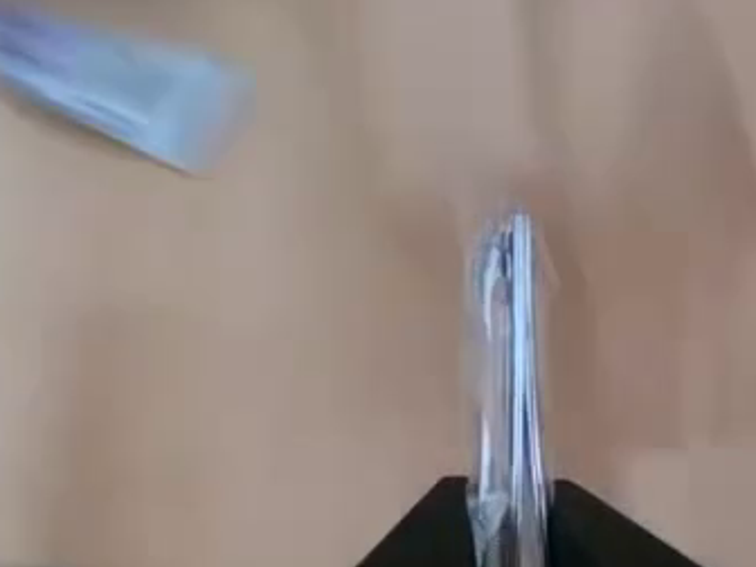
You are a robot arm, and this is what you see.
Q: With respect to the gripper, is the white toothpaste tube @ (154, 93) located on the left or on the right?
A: Left, I think.
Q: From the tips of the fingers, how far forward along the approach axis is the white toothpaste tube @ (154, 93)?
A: The white toothpaste tube @ (154, 93): 13.1 cm.
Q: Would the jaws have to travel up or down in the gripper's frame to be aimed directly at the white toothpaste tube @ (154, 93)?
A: Move up.
